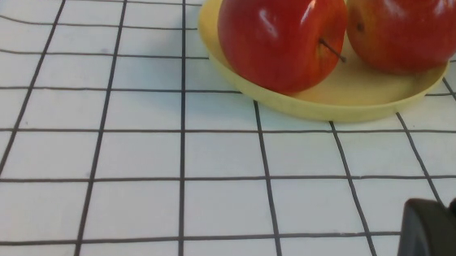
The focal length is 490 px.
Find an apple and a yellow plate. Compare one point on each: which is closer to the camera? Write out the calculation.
Apple: pixel (283, 7), depth ~ 28.7 cm
Yellow plate: pixel (357, 93), depth ~ 34.6 cm
Comparison: 28.7 < 34.6
Closer to the camera: apple
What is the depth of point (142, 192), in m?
0.266
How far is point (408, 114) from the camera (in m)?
0.336
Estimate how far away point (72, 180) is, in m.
0.267
